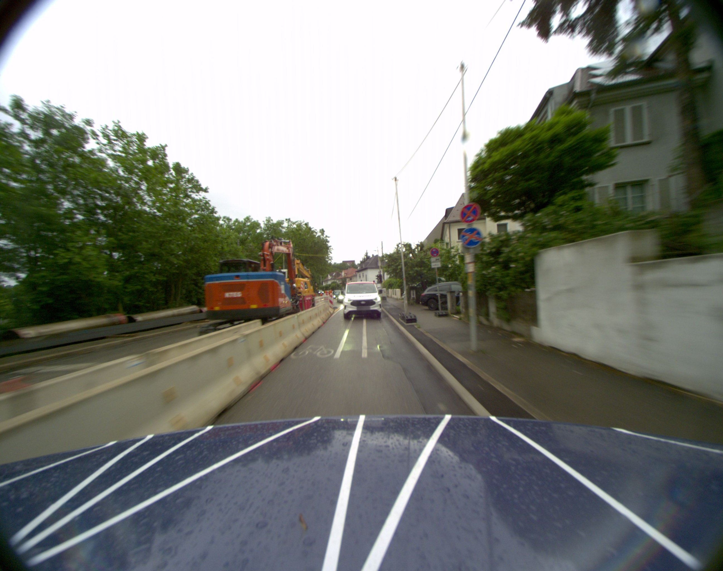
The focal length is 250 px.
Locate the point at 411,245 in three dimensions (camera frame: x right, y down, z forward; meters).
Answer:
(3.90, -3.44, 20.44)

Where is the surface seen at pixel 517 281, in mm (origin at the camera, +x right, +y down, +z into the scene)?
(3809, -172, 6263)

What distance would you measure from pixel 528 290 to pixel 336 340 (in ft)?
18.1

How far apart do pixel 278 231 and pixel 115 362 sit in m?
31.3

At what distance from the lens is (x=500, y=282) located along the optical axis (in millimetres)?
6253

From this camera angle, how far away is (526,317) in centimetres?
578

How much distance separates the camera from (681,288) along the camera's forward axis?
9.42 ft

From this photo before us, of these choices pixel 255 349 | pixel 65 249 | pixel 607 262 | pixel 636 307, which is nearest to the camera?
pixel 636 307

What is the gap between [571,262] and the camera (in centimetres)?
440

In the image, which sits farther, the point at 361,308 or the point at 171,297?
the point at 171,297

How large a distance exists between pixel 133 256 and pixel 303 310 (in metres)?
12.5

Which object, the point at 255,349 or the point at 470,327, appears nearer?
the point at 255,349

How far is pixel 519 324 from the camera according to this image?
20.0 ft

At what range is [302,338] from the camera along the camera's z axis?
308 inches

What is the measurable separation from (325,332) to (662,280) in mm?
8766

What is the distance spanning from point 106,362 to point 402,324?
917cm

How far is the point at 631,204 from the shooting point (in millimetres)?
10023

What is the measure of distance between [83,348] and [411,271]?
17317 millimetres

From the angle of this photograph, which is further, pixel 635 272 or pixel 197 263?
pixel 197 263

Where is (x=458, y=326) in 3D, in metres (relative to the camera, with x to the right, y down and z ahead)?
(3.45, 1.37, 9.18)

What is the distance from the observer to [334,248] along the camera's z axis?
5129 cm

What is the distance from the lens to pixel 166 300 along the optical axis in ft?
53.8

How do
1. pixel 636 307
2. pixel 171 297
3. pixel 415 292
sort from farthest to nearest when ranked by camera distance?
1. pixel 415 292
2. pixel 171 297
3. pixel 636 307
